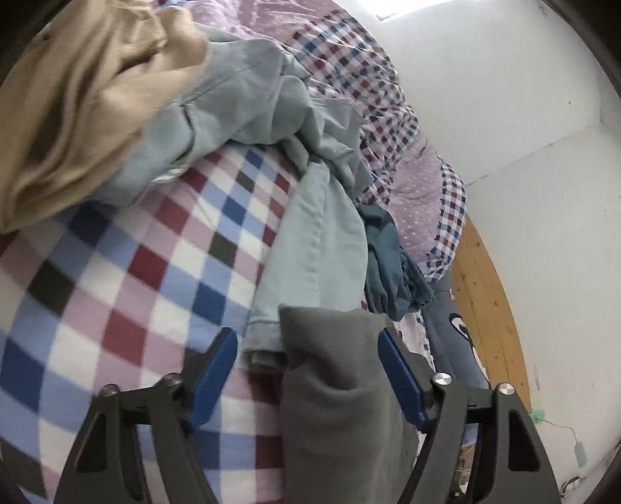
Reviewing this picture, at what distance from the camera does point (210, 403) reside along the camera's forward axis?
0.073m

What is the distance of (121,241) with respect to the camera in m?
0.113

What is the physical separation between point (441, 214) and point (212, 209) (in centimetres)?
77.9

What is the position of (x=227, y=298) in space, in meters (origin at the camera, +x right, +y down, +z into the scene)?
(-0.057, 0.021, 0.168)

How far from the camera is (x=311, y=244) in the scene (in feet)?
0.880

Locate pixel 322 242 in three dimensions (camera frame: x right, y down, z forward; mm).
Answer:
(21, -35, 304)

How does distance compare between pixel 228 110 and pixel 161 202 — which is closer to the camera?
pixel 161 202

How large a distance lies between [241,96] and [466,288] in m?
1.223

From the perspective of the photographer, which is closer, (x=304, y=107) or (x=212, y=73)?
(x=212, y=73)

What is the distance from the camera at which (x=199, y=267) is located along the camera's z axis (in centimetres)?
15.8

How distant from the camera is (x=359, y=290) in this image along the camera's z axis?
0.923 feet

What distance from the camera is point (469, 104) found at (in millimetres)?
817

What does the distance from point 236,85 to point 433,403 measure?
0.893 ft

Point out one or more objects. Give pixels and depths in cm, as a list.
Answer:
- checked bedspread (128, 279): 11.0 cm
- grey cloth (334, 388): 12.5 cm
- pale blue garment (311, 240): 27.0 cm

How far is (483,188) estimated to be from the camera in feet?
3.851

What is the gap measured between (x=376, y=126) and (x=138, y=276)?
2.382 feet

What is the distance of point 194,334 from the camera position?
134 mm

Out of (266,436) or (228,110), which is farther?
(228,110)
